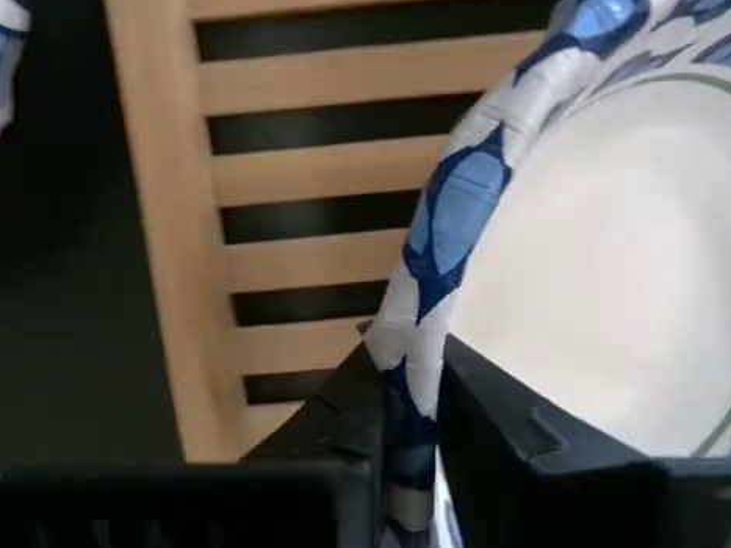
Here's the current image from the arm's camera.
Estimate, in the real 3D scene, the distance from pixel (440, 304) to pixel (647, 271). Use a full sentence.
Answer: The Euclidean distance from pixel (440, 304) to pixel (647, 271) measures 10.2 centimetres.
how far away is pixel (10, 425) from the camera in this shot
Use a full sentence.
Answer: The depth of pixel (10, 425) is 17.1 centimetres.
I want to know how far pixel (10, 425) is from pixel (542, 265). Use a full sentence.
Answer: Pixel (542, 265) lies at a distance from pixel (10, 425) of about 18.0 centimetres.
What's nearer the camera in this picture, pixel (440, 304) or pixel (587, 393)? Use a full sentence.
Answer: Between pixel (440, 304) and pixel (587, 393), the lens is nearest to pixel (440, 304).
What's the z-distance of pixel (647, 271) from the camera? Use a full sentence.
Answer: The distance from the camera to pixel (647, 271) is 15.1 centimetres.
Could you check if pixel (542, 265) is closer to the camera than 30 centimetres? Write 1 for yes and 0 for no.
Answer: 1
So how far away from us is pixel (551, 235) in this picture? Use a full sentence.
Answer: The distance between the lens and pixel (551, 235) is 14.5 centimetres.
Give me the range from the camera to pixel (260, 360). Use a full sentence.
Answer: Looking through the camera, pixel (260, 360) is about 15.9 centimetres away.
